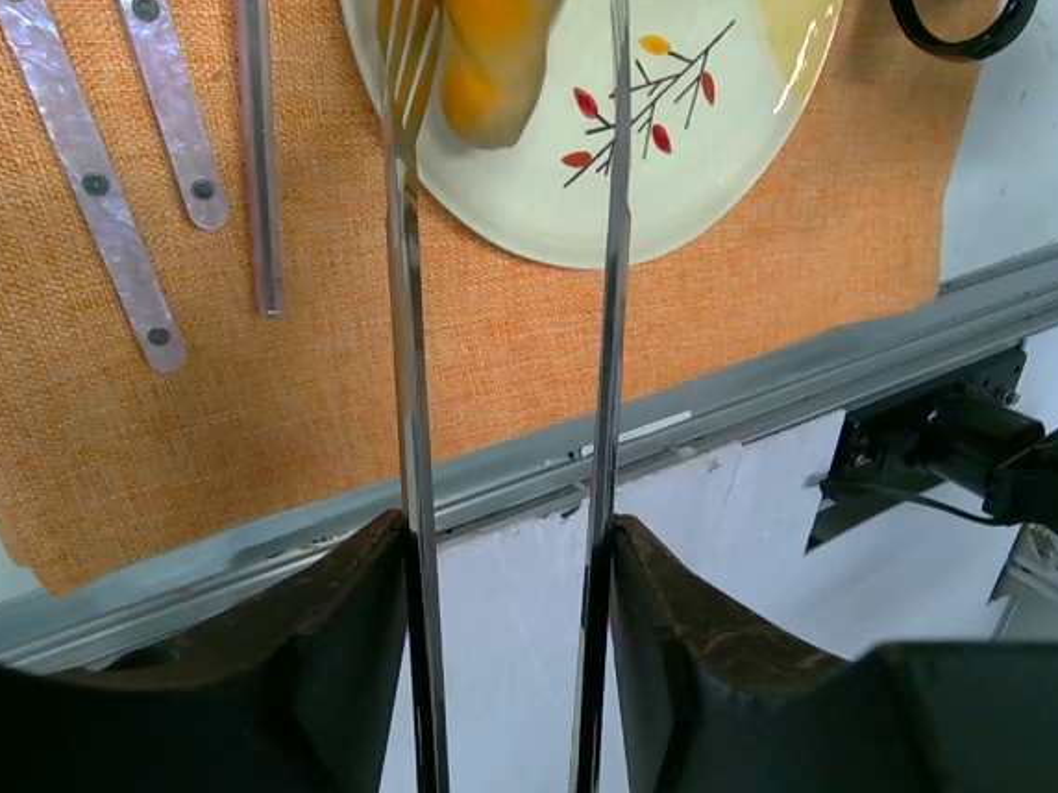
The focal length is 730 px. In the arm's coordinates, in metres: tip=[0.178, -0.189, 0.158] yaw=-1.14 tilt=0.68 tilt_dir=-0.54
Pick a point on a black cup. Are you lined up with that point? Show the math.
Black cup: at (1003, 37)
Where the gripper would land if lowered straight down: (300, 327)
Gap right in the picture ~ 0.254 m
Gap up in the picture ~ 0.087 m
Picture right, in the arm's axes = (cos(yaw), sin(yaw)) = (cos(-1.14), sin(-1.14)) = (0.418, -0.909)
Picture up, in the arm's axes = (-sin(yaw), cos(yaw)) = (0.909, 0.418)
Move = gap right * picture right + gap up * picture up = 0.254 * (0.418, -0.909) + 0.087 * (0.909, 0.418) = (0.185, -0.195) m
Target = tip + move = (0.178, -0.189) + (0.185, -0.195) = (0.363, -0.384) m
Length of the move = sqrt(0.185**2 + (-0.195)**2) = 0.269 m
Lined up (within 0.02 m)? 0.269 >= 0.02, so no
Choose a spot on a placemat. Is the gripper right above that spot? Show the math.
Placemat: at (102, 463)
Where the gripper would land if lowered straight down: (300, 327)
Gap right in the picture ~ -0.071 m
Gap up in the picture ~ -0.031 m
Picture right, in the arm's axes = (cos(yaw), sin(yaw)) = (cos(-1.14), sin(-1.14)) = (0.418, -0.909)
Picture up, in the arm's axes = (-sin(yaw), cos(yaw)) = (0.909, 0.418)
Move = gap right * picture right + gap up * picture up = -0.071 * (0.418, -0.909) + (-0.031) * (0.909, 0.418) = (-0.058, 0.052) m
Target = tip + move = (0.178, -0.189) + (-0.058, 0.052) = (0.120, -0.137) m
Length of the move = sqrt((-0.058)**2 + 0.052**2) = 0.078 m
Lined up (within 0.02 m)? 0.078 >= 0.02, so no
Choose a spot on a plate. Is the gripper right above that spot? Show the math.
Plate: at (724, 65)
Where the gripper would land if lowered straight down: (300, 327)
Gap right in the picture ~ 0.176 m
Gap up in the picture ~ 0.078 m
Picture right, in the arm's axes = (cos(yaw), sin(yaw)) = (cos(-1.14), sin(-1.14)) = (0.418, -0.909)
Picture up, in the arm's axes = (-sin(yaw), cos(yaw)) = (0.909, 0.418)
Move = gap right * picture right + gap up * picture up = 0.176 * (0.418, -0.909) + 0.078 * (0.909, 0.418) = (0.144, -0.127) m
Target = tip + move = (0.178, -0.189) + (0.144, -0.127) = (0.322, -0.316) m
Length of the move = sqrt(0.144**2 + (-0.127)**2) = 0.192 m
Lined up (within 0.02 m)? 0.192 >= 0.02, so no
